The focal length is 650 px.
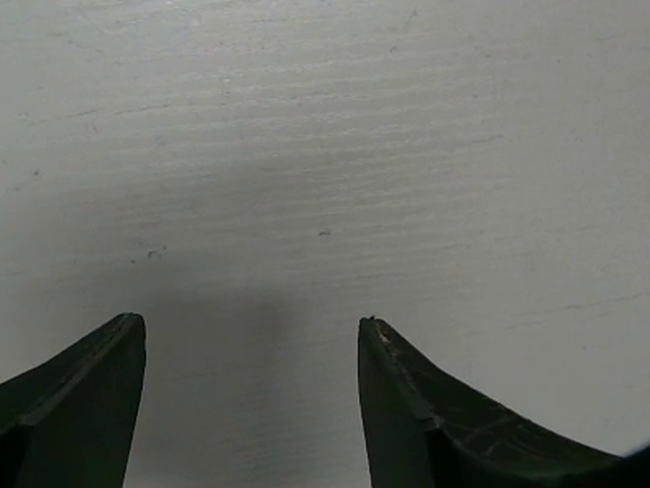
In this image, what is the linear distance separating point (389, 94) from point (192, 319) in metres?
0.094

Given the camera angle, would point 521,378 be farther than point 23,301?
Yes

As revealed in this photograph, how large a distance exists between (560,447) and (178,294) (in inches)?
5.85

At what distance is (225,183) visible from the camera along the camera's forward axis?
19.7 centimetres

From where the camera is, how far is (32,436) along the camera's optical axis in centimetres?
8.0

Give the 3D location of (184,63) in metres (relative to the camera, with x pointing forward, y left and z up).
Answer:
(0.185, 0.041, 0.052)

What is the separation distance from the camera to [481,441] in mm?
78

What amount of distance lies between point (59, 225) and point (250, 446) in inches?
3.95

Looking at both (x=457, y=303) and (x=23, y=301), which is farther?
(x=457, y=303)

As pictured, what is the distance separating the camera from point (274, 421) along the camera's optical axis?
0.734ft

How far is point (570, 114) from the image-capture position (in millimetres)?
207

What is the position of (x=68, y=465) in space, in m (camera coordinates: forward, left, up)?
(0.094, 0.039, -0.034)

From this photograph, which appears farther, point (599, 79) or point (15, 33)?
point (599, 79)

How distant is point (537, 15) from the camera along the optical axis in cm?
19.6

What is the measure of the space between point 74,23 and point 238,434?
143 millimetres

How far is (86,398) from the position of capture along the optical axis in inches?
4.05

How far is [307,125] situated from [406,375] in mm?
109

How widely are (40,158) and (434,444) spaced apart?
0.509ft

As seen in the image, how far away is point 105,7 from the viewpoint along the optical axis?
17.8cm

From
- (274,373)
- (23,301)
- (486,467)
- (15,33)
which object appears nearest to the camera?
(486,467)

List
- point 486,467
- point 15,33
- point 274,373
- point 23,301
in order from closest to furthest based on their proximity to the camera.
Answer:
point 486,467 → point 15,33 → point 23,301 → point 274,373

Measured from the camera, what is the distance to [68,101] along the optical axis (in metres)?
0.183

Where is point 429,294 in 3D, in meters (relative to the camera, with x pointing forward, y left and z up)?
(0.218, -0.034, -0.017)
